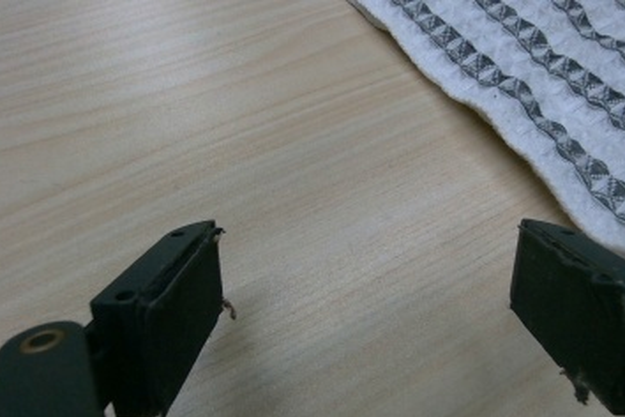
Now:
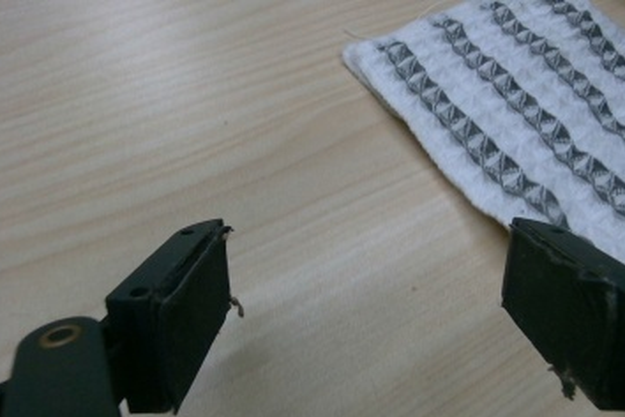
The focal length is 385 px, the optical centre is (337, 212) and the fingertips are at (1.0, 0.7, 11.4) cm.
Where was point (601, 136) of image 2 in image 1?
[578, 42]
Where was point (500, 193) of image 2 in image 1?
[476, 85]
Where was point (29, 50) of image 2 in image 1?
out of view
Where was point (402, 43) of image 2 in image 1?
out of view
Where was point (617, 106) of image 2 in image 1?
[596, 18]
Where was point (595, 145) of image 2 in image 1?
[572, 49]
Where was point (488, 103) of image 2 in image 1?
[468, 13]
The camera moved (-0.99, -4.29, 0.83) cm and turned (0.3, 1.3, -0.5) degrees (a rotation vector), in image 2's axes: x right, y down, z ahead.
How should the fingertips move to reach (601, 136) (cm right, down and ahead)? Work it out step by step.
Match in image 1: (578, 42)
Lens distortion: small
With the camera's turn undone = (578, 42) rotated by (-0.3, -1.3, 0.5) degrees = (567, 49)
Parallax in y = 49 - 136 = -87 px
Pixels from centre = 49 - 212 = -163 px
Depth = (focal length · move down - pixels from centre · move ahead) / parallax = (385 · (-4.29) - (-163) · 0.83) / (-87) = (-1651.65 - (-135.29)) / (-87) = -1516.36 / (-87) = 17.4 cm
Right of the camera = (x - centre x) · depth / focal length = (601 - 337) · 17.4 / 385 = 11.9 cm
Down from the camera = (y - centre y) · depth / focal length = (136 - 212) · 17.4 / 385 = -3.4 cm
Offset = (right, down, depth) - fingertips = (11.9, -3.4, 17.4) - (1.0, 0.7, 11.4) = (10.9, -4.1, 6.0) cm
Would the fingertips close on that exact spot? no
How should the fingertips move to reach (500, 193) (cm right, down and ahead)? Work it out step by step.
Match in image 1: (476, 85)
Lens distortion: small
With the camera's turn undone = (476, 85) rotated by (-0.3, -1.3, 0.5) degrees = (467, 89)
Parallax in y = 89 - 193 = -104 px
Pixels from centre = 89 - 212 = -123 px
Depth = (focal length · move down - pixels from centre · move ahead) / parallax = (385 · (-4.29) - (-123) · 0.83) / (-104) = (-1651.65 - (-102.09)) / (-104) = -1549.56 / (-104) = 14.9 cm
Right of the camera = (x - centre x) · depth / focal length = (500 - 337) · 14.9 / 385 = 6.3 cm
Down from the camera = (y - centre y) · depth / focal length = (193 - 212) · 14.9 / 385 = -0.7 cm
Offset = (right, down, depth) - fingertips = (6.3, -0.7, 14.9) - (1.0, 0.7, 11.4) = (5.3, -1.4, 3.5) cm
Would the fingertips close on that exact spot? no
